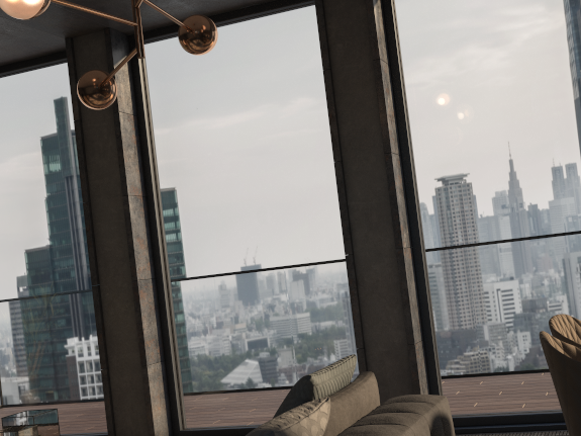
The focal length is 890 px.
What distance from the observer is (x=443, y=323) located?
5.78m

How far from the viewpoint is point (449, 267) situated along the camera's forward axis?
227 inches

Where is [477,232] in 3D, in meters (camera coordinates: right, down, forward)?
(1.19, 0.09, 5.71)

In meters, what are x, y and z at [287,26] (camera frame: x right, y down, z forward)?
(-0.02, -1.32, 6.19)

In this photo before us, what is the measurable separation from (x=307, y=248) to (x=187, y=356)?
1.21 metres

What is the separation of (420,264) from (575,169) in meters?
1.12

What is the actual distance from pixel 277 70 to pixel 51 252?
7.44 ft

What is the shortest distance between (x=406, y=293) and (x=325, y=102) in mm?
1441

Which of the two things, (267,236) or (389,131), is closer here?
(389,131)

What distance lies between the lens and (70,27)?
20.5ft

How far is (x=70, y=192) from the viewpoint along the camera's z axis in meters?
6.80

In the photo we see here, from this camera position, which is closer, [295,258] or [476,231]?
[476,231]

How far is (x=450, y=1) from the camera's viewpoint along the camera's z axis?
5799 millimetres

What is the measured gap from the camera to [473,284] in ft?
18.8

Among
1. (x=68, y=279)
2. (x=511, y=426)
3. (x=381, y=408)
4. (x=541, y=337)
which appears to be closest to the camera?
(x=541, y=337)

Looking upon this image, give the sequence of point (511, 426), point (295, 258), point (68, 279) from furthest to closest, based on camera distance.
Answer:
point (68, 279) > point (295, 258) > point (511, 426)

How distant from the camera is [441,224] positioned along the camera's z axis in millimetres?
5794

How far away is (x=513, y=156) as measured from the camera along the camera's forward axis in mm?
5644

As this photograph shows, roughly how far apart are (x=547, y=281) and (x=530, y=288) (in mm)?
107

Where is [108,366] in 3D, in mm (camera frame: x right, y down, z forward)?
(-1304, 1065, 6346)

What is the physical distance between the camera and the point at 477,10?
574cm

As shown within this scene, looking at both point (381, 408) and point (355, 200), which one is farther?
point (355, 200)

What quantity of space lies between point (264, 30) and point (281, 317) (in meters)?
1.99
